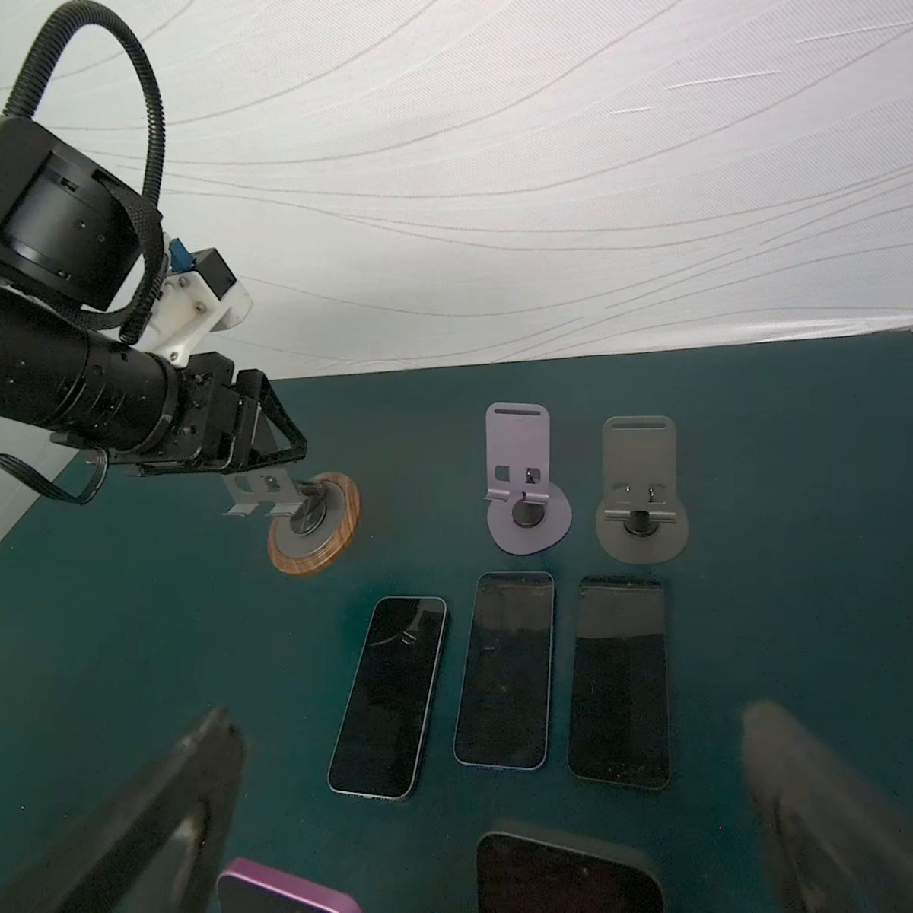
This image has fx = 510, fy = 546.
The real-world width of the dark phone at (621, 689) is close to 6.9 cm.
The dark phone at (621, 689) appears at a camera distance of 38.8 cm.
